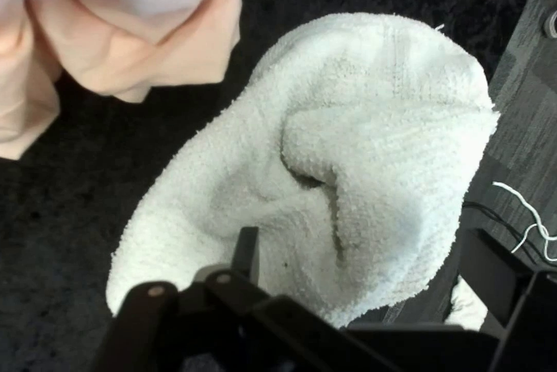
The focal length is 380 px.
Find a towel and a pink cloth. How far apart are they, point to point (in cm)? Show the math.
Towel: pixel (332, 161), depth ≈ 16.8 cm
Pink cloth: pixel (131, 45), depth ≈ 16.1 cm
Gap across the image ≈ 9.9 cm
Depth gap = 16.8 - 16.1 = 0.7 cm
Total distance = √(gap across the image² + depth gap²) = √(9.9² + 0.7²) = 9.9 cm
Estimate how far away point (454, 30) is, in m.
0.243
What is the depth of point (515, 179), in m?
1.623
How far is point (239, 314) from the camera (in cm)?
9.6
